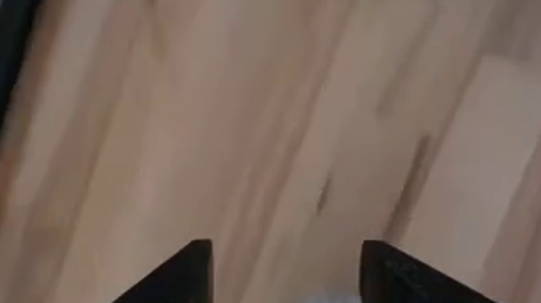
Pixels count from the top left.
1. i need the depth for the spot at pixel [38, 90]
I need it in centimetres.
33.2
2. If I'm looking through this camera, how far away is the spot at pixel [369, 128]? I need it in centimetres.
29.7
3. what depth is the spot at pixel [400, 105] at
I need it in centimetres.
29.3
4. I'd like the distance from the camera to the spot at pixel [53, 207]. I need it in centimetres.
33.1
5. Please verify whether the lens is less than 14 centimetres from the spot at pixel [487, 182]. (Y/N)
N.
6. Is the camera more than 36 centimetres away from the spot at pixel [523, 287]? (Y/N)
N.
